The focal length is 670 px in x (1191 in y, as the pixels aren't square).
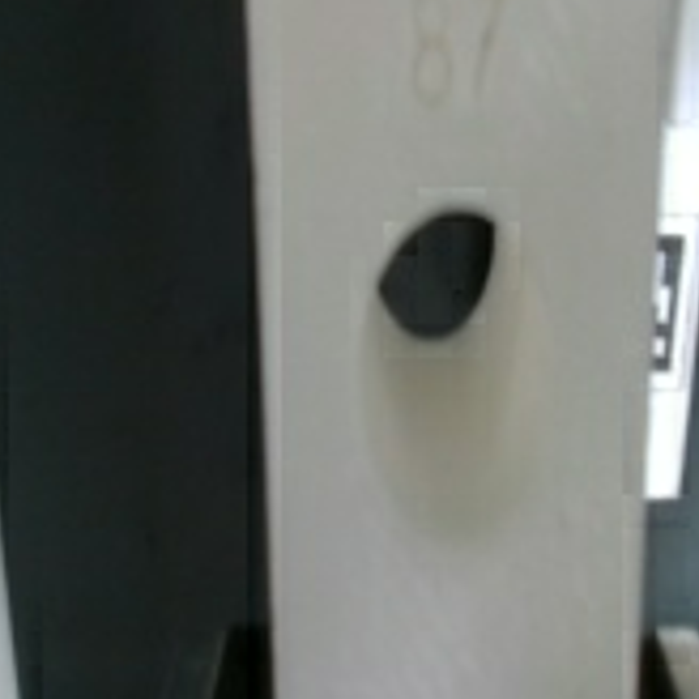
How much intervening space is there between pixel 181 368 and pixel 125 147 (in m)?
0.037

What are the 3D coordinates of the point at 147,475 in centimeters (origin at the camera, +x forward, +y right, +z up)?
(20.0, -5.8, -2.0)

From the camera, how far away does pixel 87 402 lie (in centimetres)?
19.6

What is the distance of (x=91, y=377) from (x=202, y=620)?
5.2 centimetres

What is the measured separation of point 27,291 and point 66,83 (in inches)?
1.36

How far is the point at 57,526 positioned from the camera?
20.3cm

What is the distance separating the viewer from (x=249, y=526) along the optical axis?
8.04 inches

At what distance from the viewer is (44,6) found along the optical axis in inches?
6.89

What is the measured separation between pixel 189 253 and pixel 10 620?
0.276 ft

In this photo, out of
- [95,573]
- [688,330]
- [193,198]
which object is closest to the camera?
[688,330]

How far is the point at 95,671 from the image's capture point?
0.212m

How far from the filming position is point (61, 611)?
20.8 cm

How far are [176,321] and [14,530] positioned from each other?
6.0cm

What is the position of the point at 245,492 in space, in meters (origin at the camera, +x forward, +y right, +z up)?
(0.202, -0.031, -0.024)

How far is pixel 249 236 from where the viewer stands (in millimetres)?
188

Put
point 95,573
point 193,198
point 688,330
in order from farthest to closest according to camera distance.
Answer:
point 95,573
point 193,198
point 688,330

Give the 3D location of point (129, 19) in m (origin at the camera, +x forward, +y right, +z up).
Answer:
(0.176, -0.056, 0.048)

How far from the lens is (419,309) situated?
7.57 inches

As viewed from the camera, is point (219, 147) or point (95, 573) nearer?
point (219, 147)

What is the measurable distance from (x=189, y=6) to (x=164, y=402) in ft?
0.206

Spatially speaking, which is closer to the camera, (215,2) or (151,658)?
(215,2)

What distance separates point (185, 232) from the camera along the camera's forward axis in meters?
0.187

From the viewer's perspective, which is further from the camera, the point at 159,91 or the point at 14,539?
the point at 14,539
